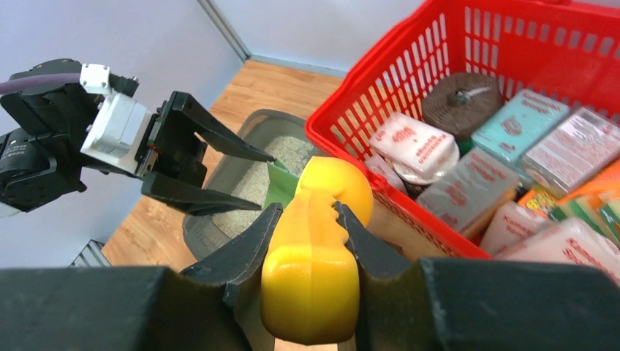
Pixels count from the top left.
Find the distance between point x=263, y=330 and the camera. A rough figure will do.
88 mm
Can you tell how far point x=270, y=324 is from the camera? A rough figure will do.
82 mm
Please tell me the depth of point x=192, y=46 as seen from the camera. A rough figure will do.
913 mm
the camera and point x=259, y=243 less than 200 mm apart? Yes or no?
Yes
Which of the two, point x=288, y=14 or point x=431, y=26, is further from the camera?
Point x=288, y=14
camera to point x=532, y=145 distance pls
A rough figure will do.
425 mm
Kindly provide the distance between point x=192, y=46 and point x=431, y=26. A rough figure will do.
705 mm
